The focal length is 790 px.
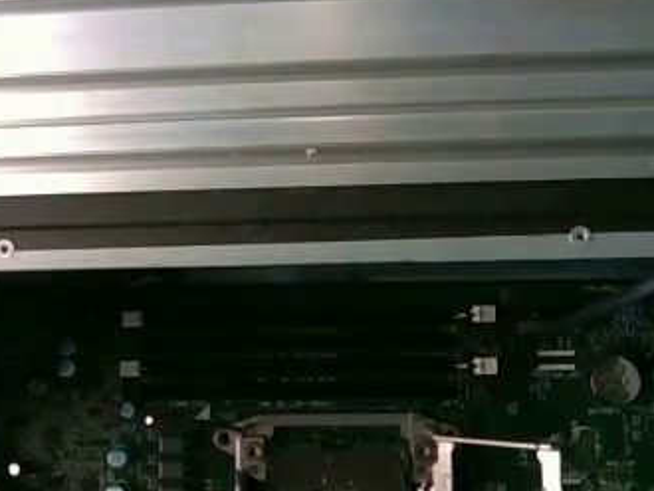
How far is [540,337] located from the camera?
331 millimetres

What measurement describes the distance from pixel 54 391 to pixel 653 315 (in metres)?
0.254

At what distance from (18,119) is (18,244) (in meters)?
0.203

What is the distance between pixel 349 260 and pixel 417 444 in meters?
0.154

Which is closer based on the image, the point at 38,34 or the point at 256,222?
the point at 256,222

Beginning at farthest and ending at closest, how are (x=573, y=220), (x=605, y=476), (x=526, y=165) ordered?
1. (x=526, y=165)
2. (x=605, y=476)
3. (x=573, y=220)

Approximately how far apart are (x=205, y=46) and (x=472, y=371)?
19.2cm

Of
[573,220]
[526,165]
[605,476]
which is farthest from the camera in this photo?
[526,165]

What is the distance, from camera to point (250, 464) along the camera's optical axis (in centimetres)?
32.0

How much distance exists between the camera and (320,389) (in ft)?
1.074

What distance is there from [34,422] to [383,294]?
6.27 inches

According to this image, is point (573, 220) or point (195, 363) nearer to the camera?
point (573, 220)

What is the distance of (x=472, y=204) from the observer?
0.187 m

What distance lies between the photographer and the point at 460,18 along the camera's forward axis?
0.372m

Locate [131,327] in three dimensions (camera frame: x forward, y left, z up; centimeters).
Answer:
(33.1, 8.3, -3.5)

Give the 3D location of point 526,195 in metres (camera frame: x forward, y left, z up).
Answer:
(0.187, -0.046, 0.012)

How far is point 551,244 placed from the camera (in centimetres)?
18.7

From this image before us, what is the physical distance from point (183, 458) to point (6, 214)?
16.6 cm

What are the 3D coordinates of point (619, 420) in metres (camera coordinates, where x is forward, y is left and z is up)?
(0.326, -0.119, -0.072)

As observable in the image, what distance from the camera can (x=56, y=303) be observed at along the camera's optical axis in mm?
336

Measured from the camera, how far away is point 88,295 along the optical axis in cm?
33.7

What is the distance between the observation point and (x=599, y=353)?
0.330m

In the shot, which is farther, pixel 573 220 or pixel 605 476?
pixel 605 476
